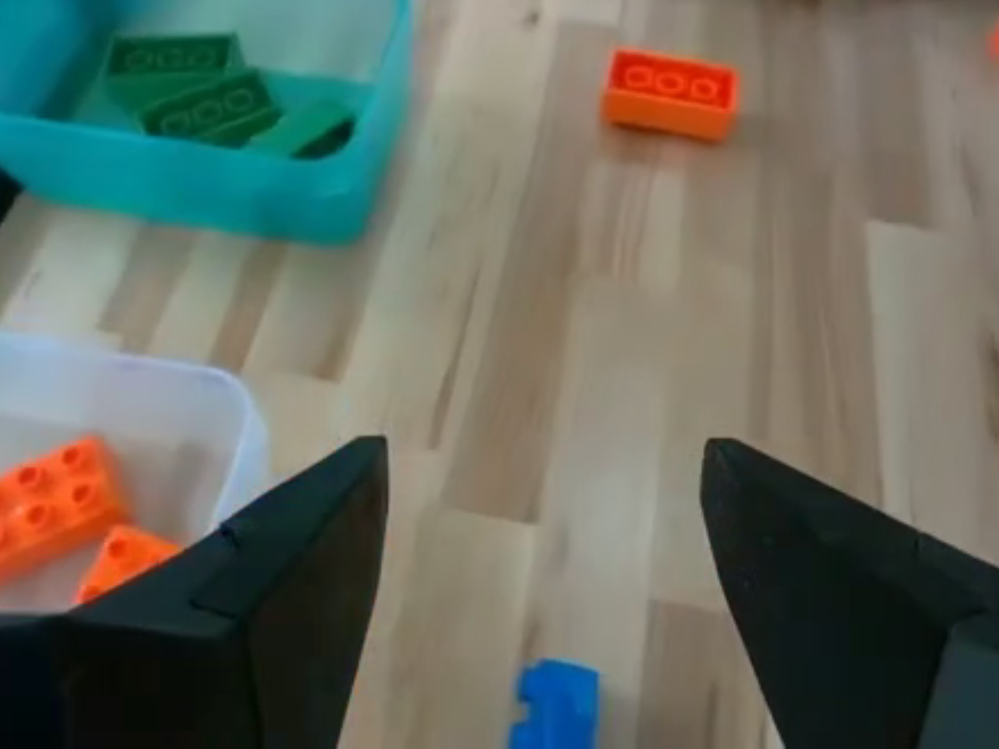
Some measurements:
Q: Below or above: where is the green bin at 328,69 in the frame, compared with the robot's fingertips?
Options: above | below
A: above
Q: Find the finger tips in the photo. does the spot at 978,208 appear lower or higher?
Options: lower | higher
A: higher
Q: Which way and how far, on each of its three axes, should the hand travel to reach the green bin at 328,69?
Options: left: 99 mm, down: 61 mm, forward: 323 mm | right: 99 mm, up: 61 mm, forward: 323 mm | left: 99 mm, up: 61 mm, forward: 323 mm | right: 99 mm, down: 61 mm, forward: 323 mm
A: left: 99 mm, up: 61 mm, forward: 323 mm
